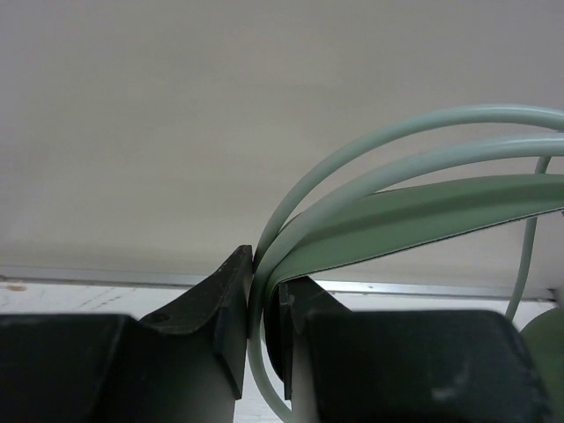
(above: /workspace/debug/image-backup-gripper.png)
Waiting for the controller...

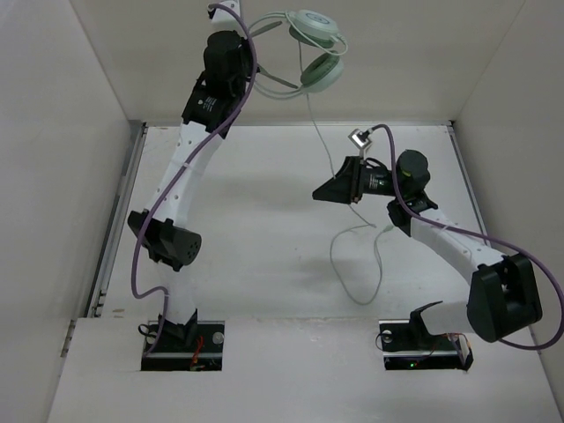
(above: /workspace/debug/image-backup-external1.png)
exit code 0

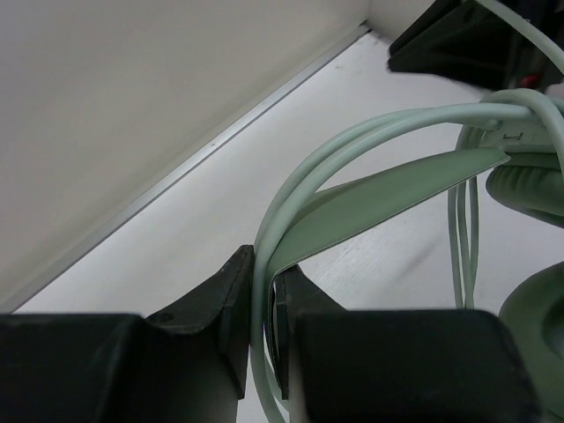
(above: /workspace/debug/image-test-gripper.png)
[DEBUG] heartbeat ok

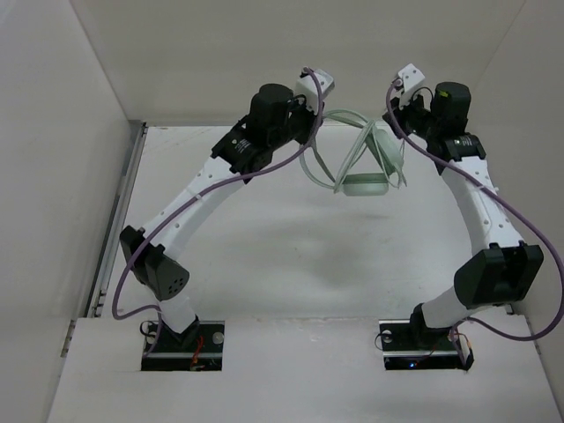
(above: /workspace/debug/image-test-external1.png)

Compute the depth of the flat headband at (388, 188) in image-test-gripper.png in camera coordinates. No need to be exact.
12 cm
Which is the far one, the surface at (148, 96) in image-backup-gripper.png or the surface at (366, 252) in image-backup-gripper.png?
the surface at (148, 96) in image-backup-gripper.png
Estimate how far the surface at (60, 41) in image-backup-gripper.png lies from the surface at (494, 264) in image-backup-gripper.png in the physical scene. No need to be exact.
76 cm
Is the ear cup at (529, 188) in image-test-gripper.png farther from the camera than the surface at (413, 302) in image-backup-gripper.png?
nope
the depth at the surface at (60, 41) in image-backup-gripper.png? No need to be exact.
31 cm
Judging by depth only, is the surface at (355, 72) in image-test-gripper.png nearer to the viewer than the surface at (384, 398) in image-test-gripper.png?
nope
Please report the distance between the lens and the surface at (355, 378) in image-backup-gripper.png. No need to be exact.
3 cm
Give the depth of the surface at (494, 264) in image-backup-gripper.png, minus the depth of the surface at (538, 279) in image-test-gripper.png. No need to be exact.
47 cm
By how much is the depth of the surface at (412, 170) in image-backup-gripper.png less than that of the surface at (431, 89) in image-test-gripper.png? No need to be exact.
54 cm
